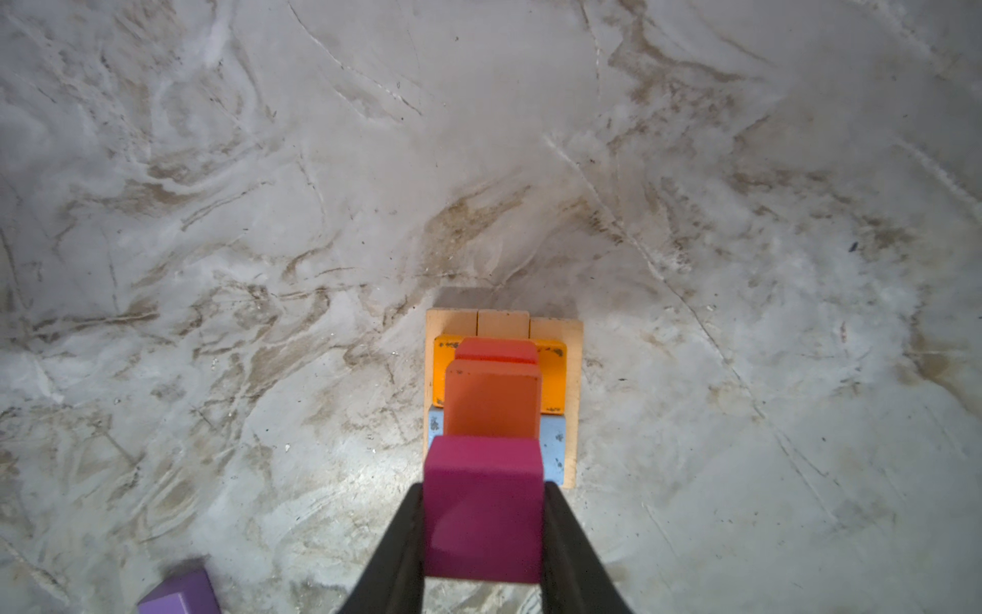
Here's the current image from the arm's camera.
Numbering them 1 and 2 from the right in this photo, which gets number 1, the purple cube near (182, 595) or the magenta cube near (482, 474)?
the magenta cube
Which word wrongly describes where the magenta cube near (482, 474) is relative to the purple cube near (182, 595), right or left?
left
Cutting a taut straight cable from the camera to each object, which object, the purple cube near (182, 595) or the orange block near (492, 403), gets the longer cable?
the purple cube
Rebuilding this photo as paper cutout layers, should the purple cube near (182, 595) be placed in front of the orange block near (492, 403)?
no
